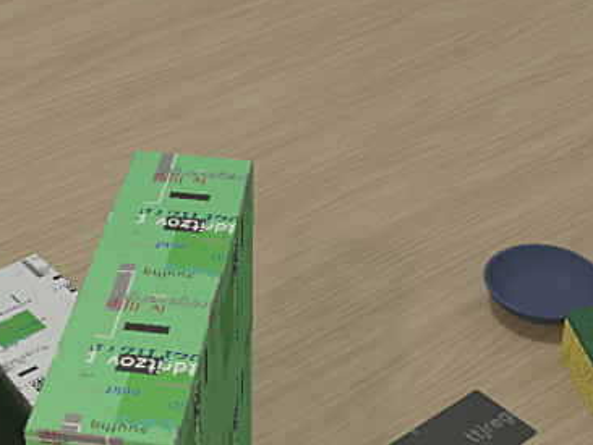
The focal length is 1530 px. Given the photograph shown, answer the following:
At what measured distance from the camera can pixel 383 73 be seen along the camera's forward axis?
135.7 cm

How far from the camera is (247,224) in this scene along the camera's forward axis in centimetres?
70.6

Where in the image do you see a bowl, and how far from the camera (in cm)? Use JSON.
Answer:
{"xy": [543, 282], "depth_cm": 110.9}

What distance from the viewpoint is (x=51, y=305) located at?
1.048 meters

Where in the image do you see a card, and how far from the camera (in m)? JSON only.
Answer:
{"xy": [460, 440], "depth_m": 0.979}

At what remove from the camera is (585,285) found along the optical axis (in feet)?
3.594

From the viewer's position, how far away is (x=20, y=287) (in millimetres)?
1063

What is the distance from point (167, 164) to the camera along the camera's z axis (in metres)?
0.704

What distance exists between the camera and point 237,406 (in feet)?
2.412

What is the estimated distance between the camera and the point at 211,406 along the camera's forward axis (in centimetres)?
64.3
